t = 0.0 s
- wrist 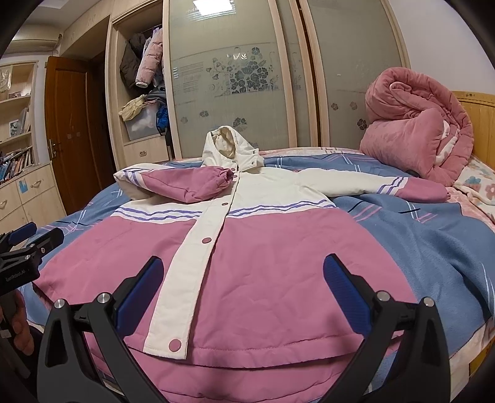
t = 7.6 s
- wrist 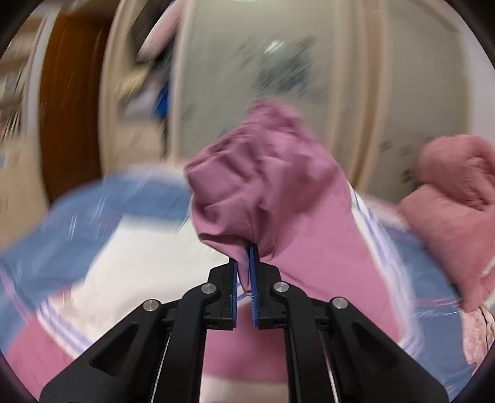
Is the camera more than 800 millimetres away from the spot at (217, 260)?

no

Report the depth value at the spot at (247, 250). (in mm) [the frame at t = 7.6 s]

That's 114 millimetres.

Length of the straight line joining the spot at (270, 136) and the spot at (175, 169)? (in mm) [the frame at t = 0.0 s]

~816 millimetres

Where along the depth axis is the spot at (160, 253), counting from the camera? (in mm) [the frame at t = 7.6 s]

Looks like 307 millimetres.

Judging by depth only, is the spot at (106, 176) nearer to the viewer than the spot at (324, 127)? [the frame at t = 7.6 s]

no

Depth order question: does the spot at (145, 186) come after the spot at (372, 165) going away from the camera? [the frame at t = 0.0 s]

no

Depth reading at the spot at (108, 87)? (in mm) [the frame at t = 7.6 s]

836 millimetres from the camera.

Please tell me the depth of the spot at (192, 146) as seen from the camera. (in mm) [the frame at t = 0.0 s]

1233 millimetres from the camera.

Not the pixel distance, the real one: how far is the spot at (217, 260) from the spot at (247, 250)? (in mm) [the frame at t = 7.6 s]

I'd say 230 millimetres.

